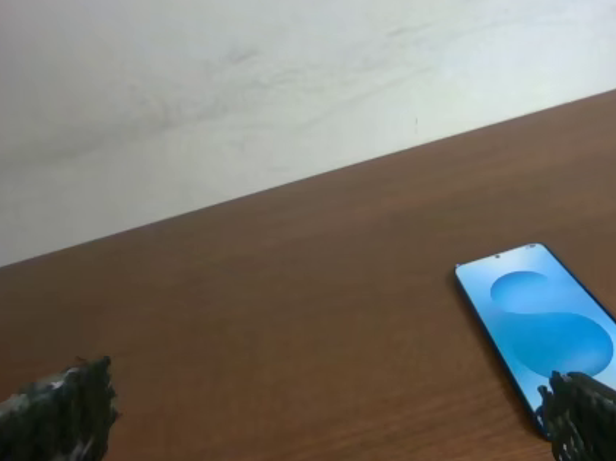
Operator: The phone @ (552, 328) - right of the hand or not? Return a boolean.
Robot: True
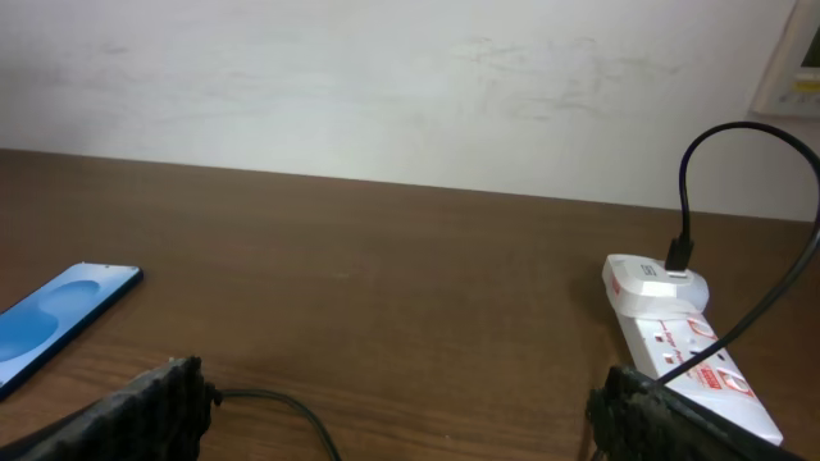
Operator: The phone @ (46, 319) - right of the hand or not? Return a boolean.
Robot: False
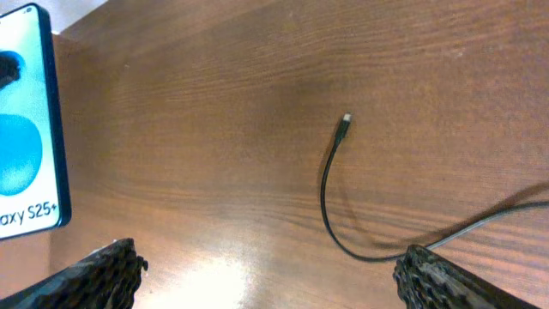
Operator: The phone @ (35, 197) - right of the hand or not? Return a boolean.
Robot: False
